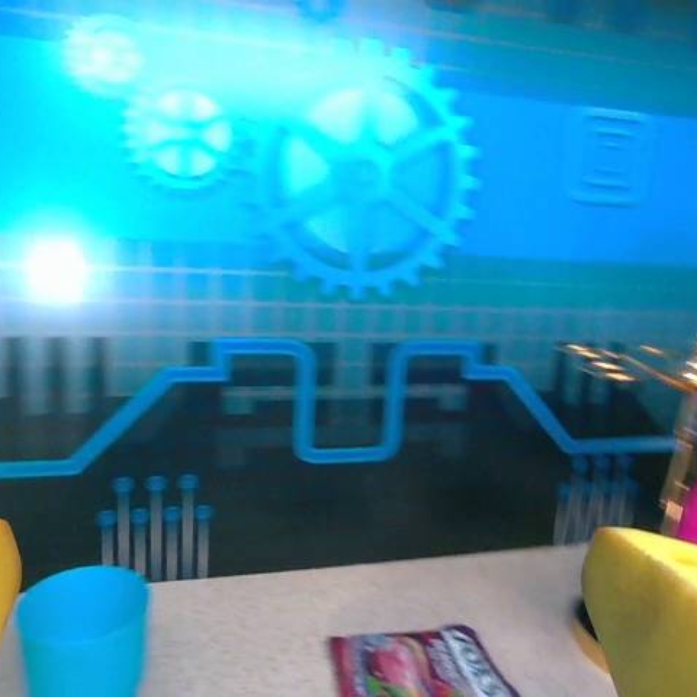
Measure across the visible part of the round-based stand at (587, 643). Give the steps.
Physical size ≈ 6.4 cm
Edges: (573, 605), (595, 664)
Apparent size = √((595 − 573)² + (664 − 605)²) = 63 px
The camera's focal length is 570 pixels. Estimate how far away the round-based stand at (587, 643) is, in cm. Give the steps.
Depth = focal length × physical size ÷ apparent size = 570 × 6.4 ÷ 63 = 57.9 cm
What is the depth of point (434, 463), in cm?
73.6
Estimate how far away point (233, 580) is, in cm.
68.5
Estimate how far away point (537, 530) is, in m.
0.790
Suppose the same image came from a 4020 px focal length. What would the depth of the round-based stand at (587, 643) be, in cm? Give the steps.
Depth = focal length × physical size ÷ apparent size = 4020 × 6.4 ÷ 63 = 408.4 cm
